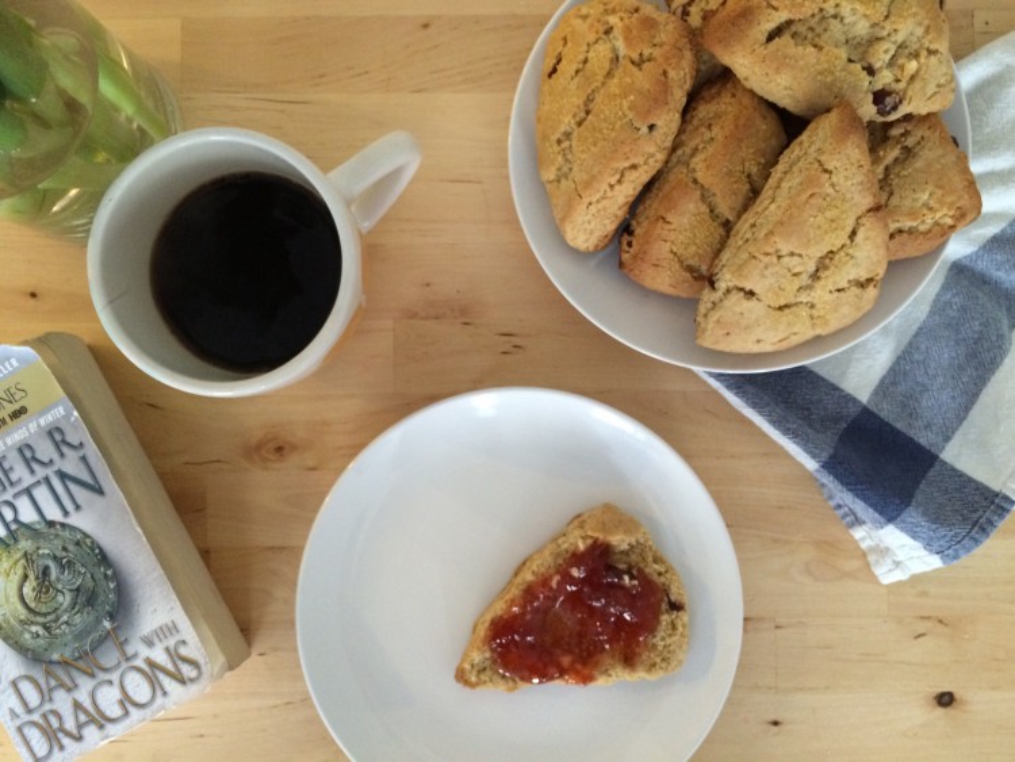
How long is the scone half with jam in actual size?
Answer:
Looks like 95 mm.
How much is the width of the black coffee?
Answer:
Close to 72 mm.
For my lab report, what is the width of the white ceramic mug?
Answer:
roughly 92 mm
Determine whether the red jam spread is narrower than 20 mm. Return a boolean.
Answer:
False
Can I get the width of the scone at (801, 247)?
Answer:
I'd estimate 55 mm.
